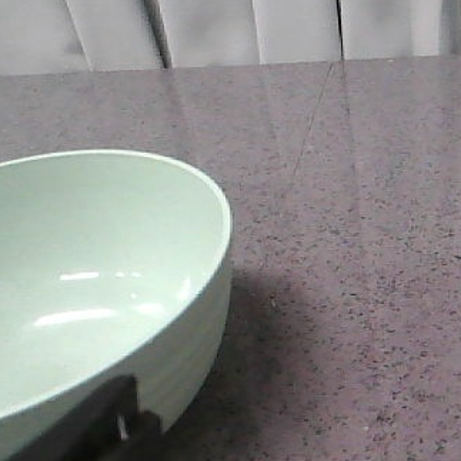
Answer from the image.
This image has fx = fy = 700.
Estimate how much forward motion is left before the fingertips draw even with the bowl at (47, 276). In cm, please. 26 cm
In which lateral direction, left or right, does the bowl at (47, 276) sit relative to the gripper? left
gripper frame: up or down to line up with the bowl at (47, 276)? down
